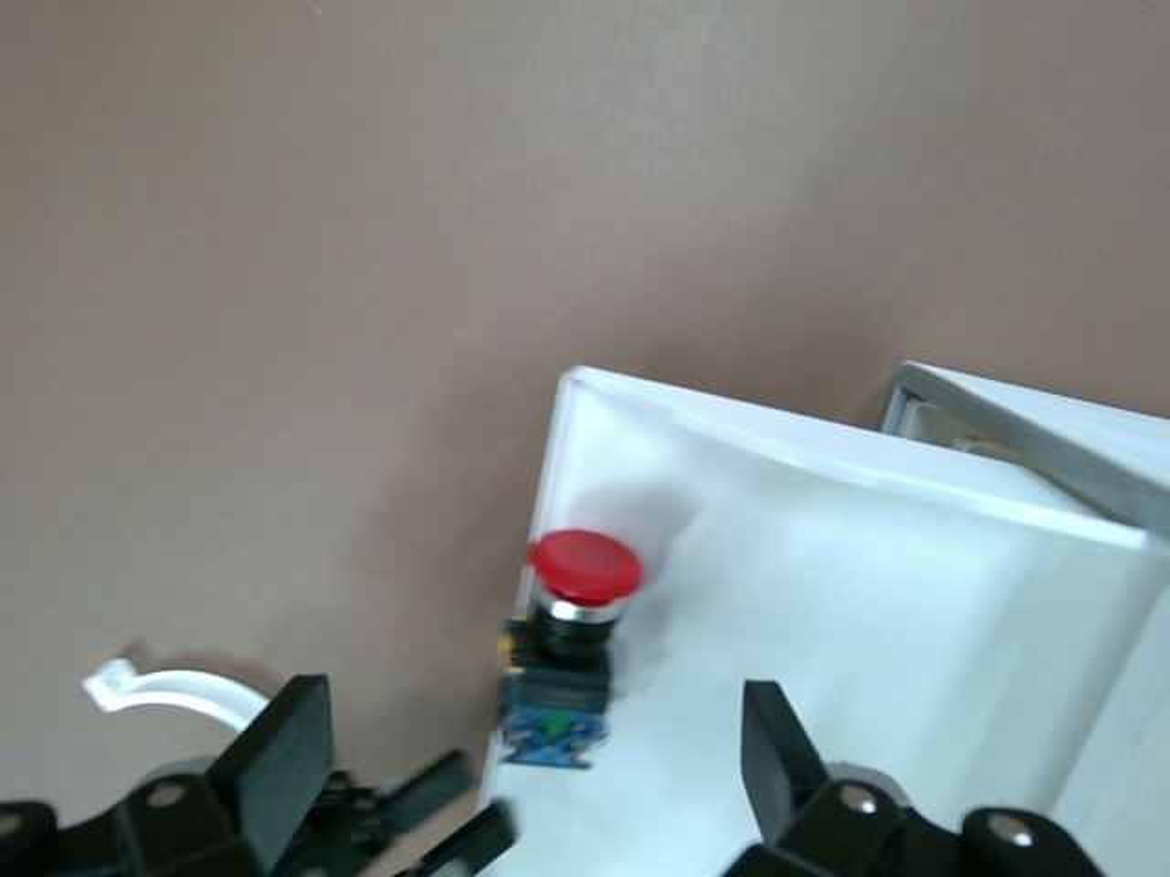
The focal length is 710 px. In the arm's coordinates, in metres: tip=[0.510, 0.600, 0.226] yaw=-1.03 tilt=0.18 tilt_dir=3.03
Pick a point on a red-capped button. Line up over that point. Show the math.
Red-capped button: pixel (587, 567)
Spot straight below the gripper: (579, 563)
Gap right in the image: about 0.003 m
Gap up in the image: about -0.002 m
Image right, in the arm's axes = (cos(yaw), sin(yaw)) = (cos(-1.03), sin(-1.03)) = (0.515, -0.857)
Image up, in the arm's axes = (-sin(yaw), cos(yaw)) = (0.857, 0.515)
Move = gap right * image right + gap up * image up = 0.003 * (0.515, -0.857) + (-0.002) * (0.857, 0.515) = (0.000, -0.004) m
Target = tip + move = (0.510, 0.600) + (0.000, -0.004) = (0.510, 0.596) m
Distance to move = sqrt(0.000^2 + (-0.004)^2) = 0.004 m
Lined up already (within 0.02 m)? 0.004 < 0.02, so yes
